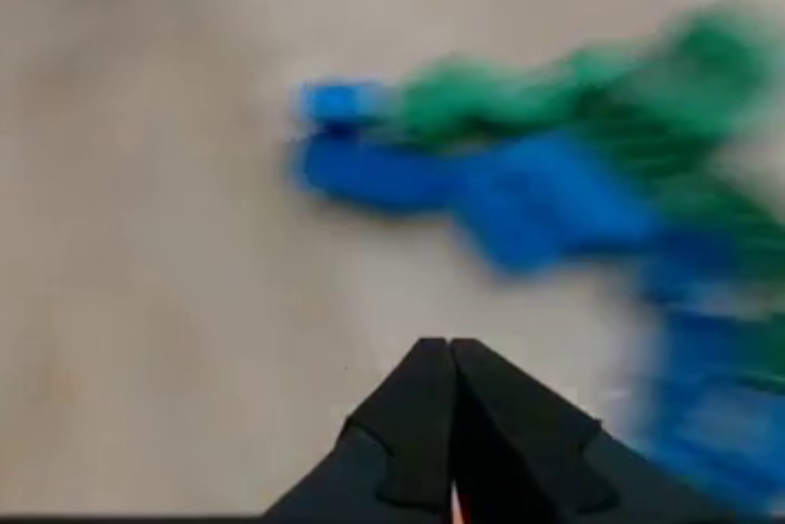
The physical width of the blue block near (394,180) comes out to 3.0 cm.
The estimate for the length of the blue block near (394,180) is 7.6 cm.
